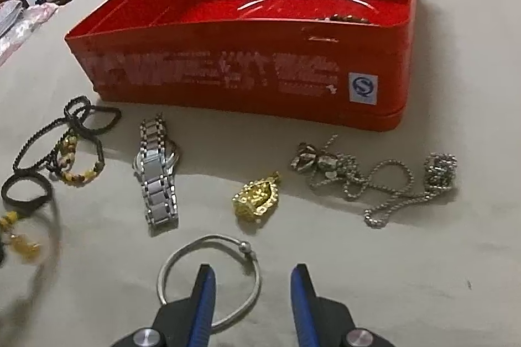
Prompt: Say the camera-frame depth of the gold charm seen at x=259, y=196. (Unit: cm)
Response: Estimated at 16.8 centimetres.

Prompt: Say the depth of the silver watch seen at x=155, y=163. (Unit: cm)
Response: Estimated at 19.2 centimetres.

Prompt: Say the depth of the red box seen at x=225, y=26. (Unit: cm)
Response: Estimated at 16.2 centimetres.

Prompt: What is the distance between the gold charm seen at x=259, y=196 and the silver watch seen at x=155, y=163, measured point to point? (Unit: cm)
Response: That's roughly 6.8 centimetres.

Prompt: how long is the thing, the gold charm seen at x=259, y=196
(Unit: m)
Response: 0.030 metres end to end.

